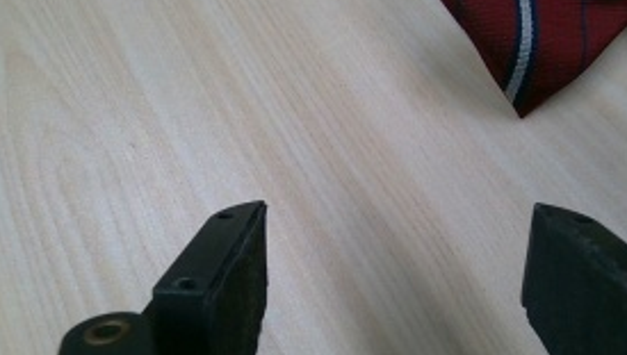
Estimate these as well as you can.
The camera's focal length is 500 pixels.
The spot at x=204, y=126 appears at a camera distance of 16.5 centimetres.
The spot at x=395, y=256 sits 14.1 centimetres from the camera.
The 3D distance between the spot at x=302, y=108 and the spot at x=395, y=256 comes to 5.6 centimetres.
